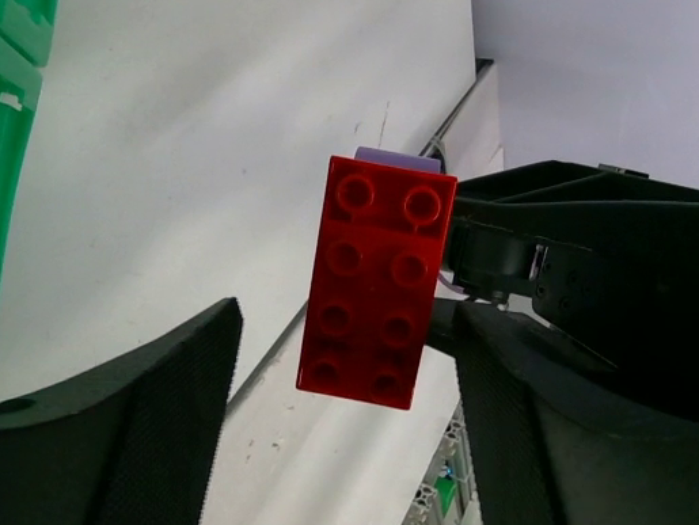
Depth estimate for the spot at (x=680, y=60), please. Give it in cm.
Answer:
Around 56.5 cm
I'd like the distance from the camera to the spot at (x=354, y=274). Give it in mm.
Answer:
Around 131 mm
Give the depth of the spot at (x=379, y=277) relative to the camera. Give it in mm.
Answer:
Around 133 mm
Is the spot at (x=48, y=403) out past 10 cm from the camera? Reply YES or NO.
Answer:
NO
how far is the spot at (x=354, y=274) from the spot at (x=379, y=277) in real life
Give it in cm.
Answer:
Around 0.6 cm
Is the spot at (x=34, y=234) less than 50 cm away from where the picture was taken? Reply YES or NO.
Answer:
YES
